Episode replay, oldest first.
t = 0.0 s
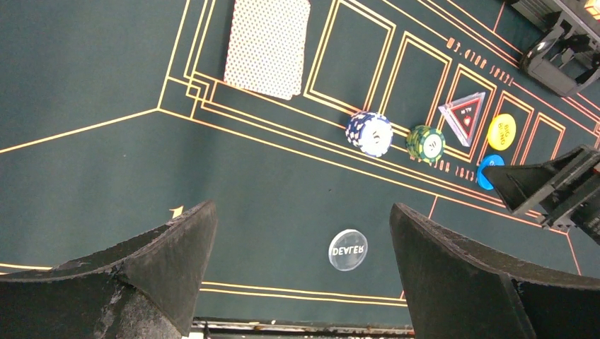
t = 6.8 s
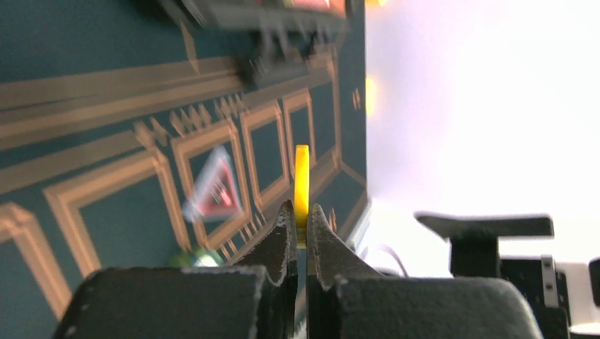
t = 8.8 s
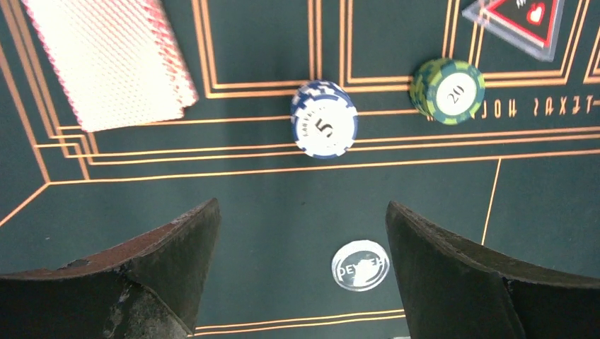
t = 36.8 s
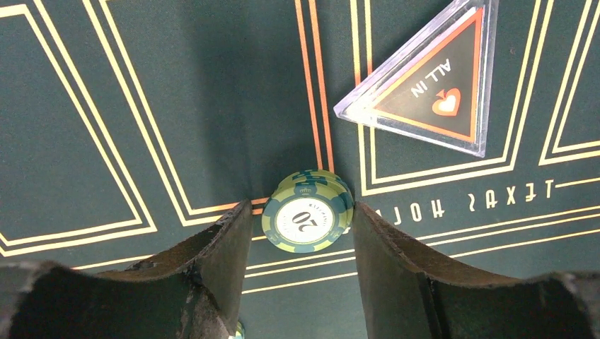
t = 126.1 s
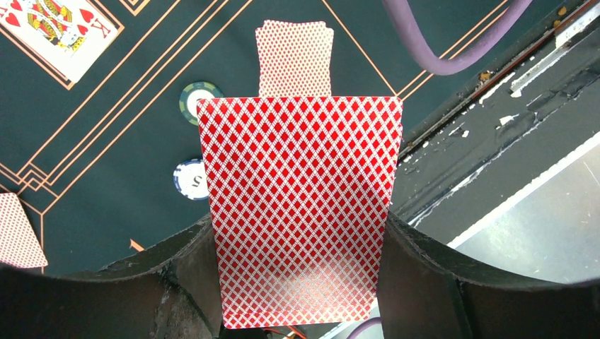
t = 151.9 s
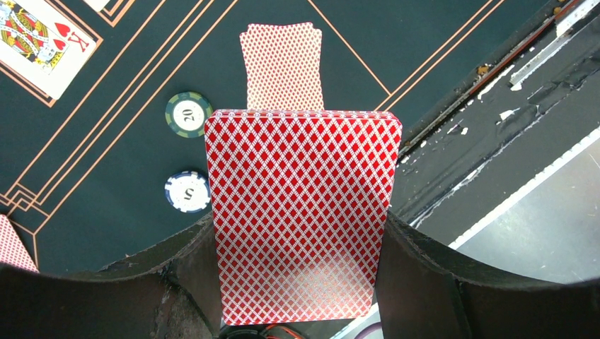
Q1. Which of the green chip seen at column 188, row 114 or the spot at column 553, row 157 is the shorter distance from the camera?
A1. green chip seen at column 188, row 114

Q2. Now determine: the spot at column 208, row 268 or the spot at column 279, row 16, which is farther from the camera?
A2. spot at column 279, row 16

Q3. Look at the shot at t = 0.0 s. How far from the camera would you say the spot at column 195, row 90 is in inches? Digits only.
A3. 10.4

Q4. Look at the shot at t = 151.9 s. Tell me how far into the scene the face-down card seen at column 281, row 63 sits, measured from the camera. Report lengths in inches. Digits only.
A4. 10.5

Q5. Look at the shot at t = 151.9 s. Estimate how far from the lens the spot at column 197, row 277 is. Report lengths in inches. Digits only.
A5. 3.4

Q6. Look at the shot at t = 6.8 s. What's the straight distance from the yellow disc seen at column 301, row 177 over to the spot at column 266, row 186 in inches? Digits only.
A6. 9.7

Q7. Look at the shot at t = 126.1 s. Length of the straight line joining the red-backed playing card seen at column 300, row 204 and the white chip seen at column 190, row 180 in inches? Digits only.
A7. 8.6

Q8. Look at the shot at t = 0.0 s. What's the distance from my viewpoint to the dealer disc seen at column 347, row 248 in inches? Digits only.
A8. 14.2

